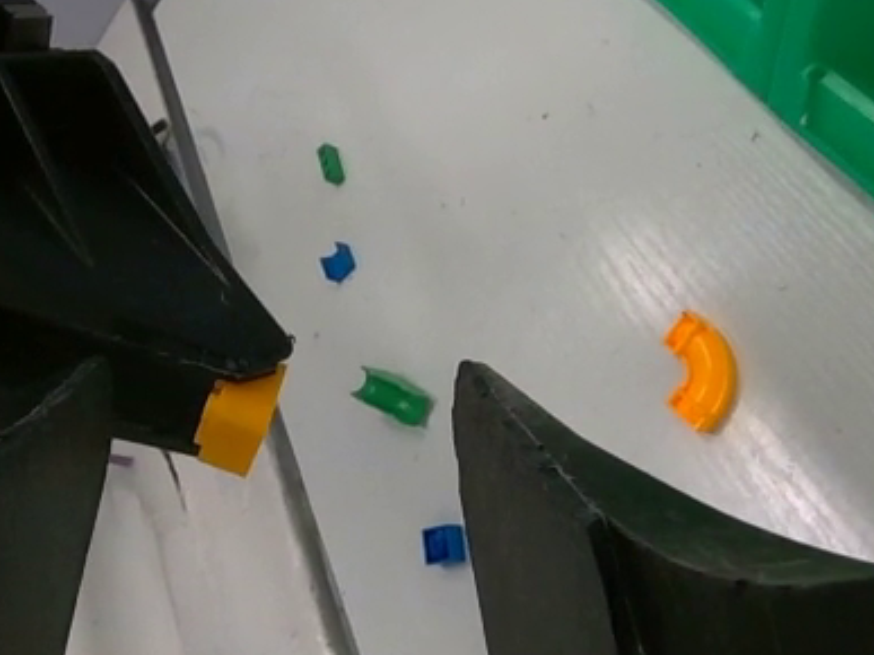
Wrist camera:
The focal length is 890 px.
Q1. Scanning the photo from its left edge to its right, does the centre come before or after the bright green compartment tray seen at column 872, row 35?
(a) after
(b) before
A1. b

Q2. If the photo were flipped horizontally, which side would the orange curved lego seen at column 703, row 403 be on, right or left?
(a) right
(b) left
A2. b

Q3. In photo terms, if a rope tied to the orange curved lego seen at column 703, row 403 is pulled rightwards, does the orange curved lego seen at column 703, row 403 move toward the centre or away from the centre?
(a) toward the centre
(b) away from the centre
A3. b

